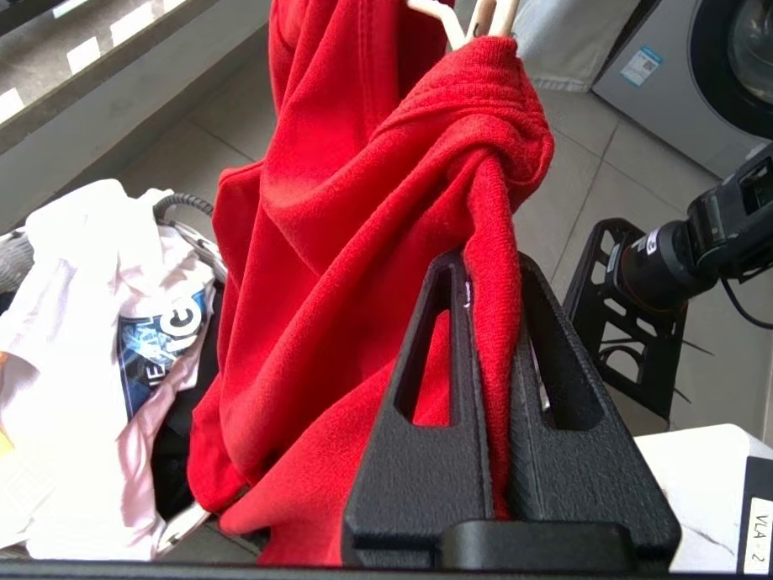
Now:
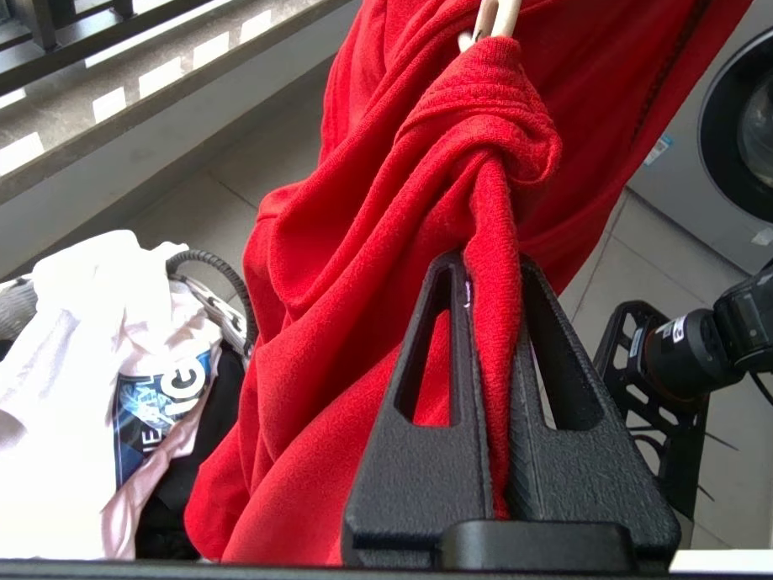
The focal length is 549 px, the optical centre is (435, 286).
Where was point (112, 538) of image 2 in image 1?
[129, 463]
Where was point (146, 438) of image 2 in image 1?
[151, 374]
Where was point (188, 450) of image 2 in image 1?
[192, 383]
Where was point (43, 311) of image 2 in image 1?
[40, 262]
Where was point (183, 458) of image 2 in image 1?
[188, 390]
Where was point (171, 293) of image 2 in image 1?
[160, 237]
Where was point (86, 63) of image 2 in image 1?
[54, 13]
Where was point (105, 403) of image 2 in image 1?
[109, 343]
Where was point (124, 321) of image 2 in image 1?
[119, 267]
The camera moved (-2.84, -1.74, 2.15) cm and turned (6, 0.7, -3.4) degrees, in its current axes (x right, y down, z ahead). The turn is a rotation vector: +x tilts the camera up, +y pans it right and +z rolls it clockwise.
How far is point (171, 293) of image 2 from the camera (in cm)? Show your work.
Match in image 1: (160, 237)
Lens distortion: small
Without the rotation = (160, 237) rotated by (-6, -0.7, 3.4) degrees = (155, 278)
Shift in x = 155 − 171 = -16 px
Pixels from centre = 155 − 435 = -280 px
Depth = (focal length × move right − pixels from centre × move ahead) / shift = (549 × (-2.84) − (-280) × 2.15) / (-16) = (-1559.16 − (-602)) / (-16) = -957.16 / (-16) = 59.8 cm
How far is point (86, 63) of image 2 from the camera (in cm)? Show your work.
Match in image 1: (54, 13)
Lens distortion: small
Without the rotation = (54, 13) rotated by (-6, -0.7, 3.4) degrees = (77, 58)
Shift in x = 77 − 86 = -9 px, too small to triangulate
Estimated depth ≈ 80.5 cm
